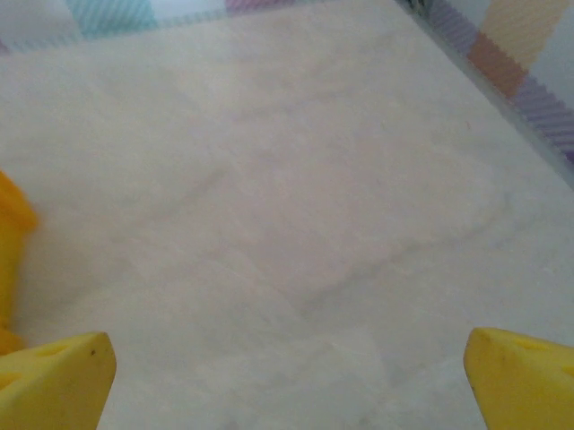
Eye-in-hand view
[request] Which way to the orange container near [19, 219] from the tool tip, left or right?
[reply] left
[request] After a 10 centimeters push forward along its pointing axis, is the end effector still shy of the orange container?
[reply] Yes
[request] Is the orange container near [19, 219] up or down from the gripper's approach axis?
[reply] Down
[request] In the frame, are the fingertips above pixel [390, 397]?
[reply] Yes
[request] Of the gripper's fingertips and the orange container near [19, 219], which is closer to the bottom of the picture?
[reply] The gripper's fingertips
